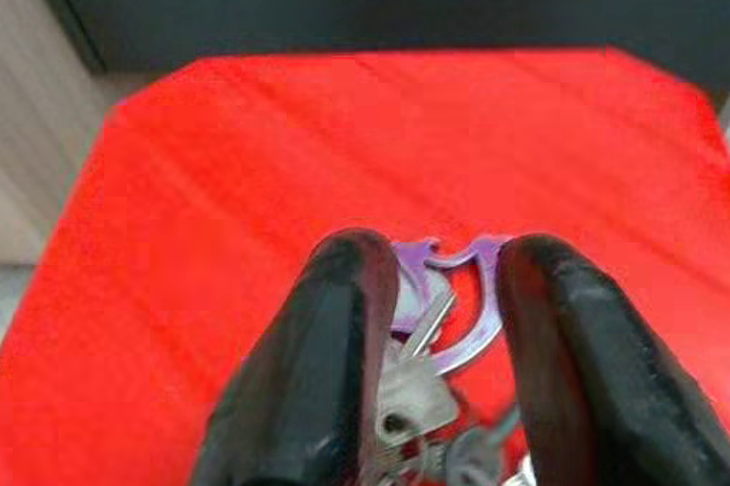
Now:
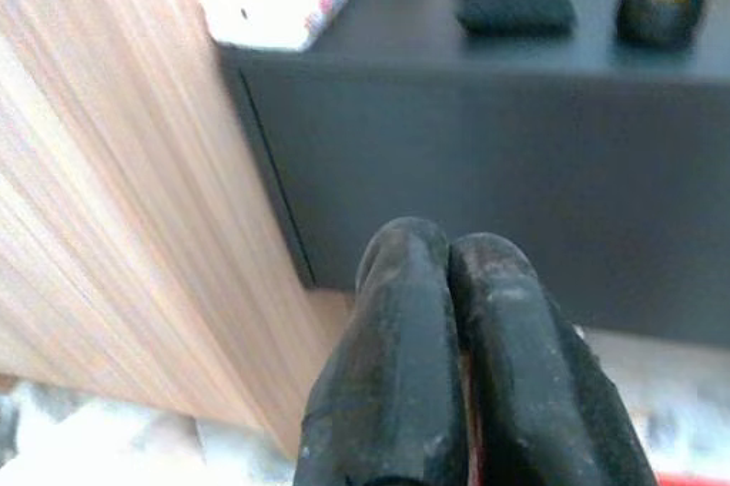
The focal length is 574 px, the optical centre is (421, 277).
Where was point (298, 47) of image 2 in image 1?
out of view
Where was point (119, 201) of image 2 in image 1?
out of view
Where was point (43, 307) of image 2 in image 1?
out of view
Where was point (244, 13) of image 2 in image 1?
out of view
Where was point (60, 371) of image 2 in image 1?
out of view
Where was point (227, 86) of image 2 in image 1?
out of view
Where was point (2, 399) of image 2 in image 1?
out of view
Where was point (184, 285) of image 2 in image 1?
out of view
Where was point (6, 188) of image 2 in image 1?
out of view
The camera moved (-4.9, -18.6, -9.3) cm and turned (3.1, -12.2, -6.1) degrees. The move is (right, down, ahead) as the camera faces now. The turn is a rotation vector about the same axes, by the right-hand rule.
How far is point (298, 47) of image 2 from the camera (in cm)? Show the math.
Match in image 1: out of view, so can't triangulate
Depth by eye ≈ 52.8 cm
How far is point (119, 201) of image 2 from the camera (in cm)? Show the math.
Match in image 1: out of view, so can't triangulate
Depth by eye ≈ 47.9 cm
